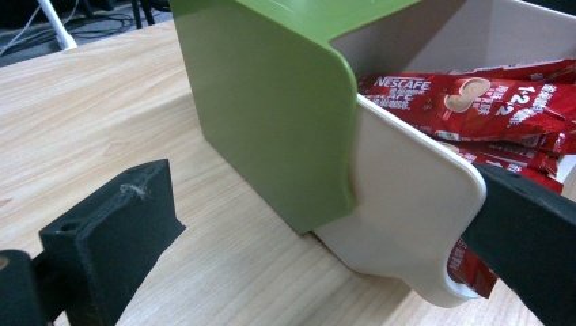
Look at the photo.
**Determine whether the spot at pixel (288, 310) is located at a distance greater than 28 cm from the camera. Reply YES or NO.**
NO.

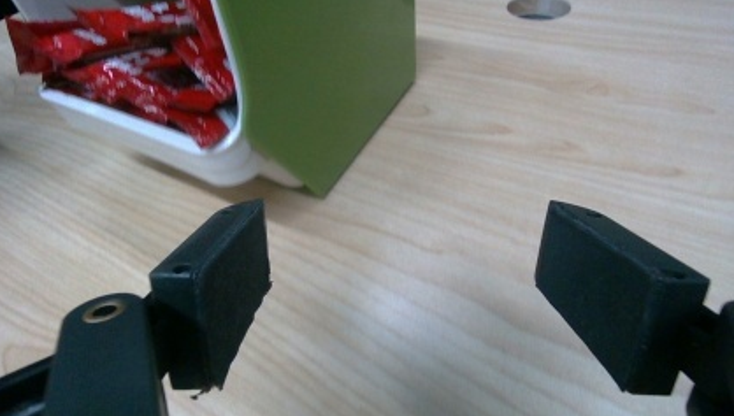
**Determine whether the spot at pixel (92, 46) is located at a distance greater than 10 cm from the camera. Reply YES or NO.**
YES.

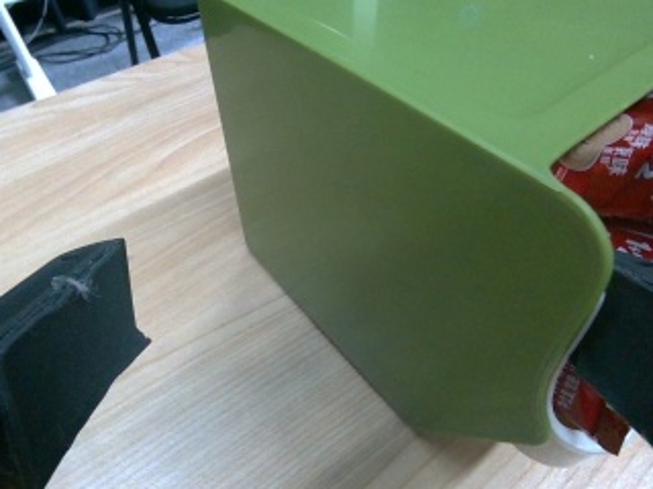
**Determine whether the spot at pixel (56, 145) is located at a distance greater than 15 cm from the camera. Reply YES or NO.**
YES.

